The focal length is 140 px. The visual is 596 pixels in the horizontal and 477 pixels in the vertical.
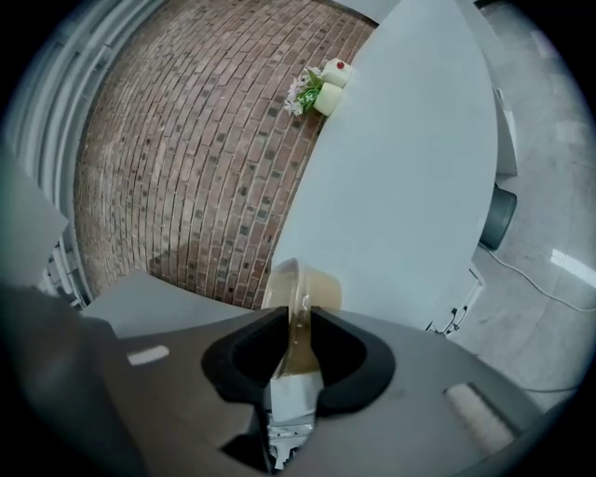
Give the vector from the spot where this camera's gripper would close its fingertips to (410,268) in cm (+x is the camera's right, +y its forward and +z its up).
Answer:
(7.6, -3.5, 3.5)

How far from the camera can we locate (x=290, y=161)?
1.769ft

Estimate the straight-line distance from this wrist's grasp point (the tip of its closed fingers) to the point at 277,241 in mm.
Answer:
542

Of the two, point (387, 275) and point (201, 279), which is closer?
point (387, 275)

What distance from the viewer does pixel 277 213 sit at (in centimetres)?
60.1

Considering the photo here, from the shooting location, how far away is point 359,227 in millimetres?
132

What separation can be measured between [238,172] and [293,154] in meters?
0.24

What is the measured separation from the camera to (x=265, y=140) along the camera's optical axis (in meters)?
0.50

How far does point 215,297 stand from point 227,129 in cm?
82.6

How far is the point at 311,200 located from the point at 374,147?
0.20 m

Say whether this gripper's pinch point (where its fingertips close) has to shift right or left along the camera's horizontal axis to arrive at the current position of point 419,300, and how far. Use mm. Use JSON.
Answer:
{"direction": "right", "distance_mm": 74}

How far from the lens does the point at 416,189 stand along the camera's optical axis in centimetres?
7.8

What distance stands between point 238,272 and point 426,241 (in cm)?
71.8

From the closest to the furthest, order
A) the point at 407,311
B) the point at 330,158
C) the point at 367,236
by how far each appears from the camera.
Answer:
1. the point at 407,311
2. the point at 367,236
3. the point at 330,158

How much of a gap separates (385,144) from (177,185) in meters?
0.74

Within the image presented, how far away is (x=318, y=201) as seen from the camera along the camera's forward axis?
0.28 m

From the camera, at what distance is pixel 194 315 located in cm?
48.6

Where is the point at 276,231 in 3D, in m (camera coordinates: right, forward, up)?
(-0.095, 0.625, 0.032)

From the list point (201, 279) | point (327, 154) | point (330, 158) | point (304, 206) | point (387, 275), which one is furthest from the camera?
point (201, 279)

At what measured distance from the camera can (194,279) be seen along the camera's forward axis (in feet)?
2.09

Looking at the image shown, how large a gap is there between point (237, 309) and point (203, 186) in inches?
23.57

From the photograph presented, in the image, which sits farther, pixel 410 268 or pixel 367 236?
pixel 367 236

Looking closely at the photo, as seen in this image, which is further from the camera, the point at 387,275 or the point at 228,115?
the point at 228,115

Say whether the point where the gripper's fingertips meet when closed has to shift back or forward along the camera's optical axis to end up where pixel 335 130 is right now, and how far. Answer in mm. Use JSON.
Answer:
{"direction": "forward", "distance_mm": 198}

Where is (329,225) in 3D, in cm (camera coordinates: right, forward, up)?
(4.6, 20.0, 1.8)

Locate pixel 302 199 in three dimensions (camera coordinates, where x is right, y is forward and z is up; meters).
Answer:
(0.015, 0.428, 0.120)

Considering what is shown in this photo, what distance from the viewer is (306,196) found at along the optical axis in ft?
1.26
